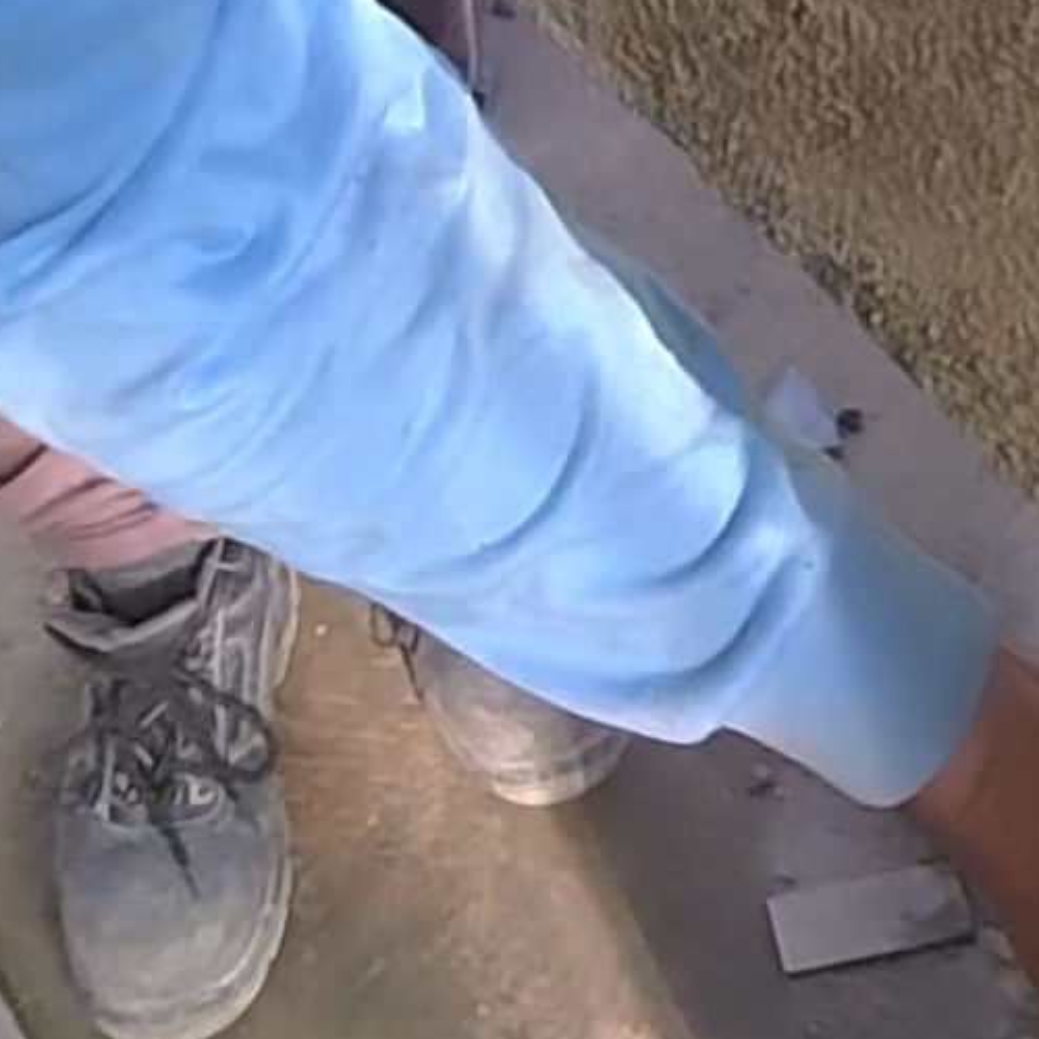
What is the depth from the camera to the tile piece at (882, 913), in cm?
78.1
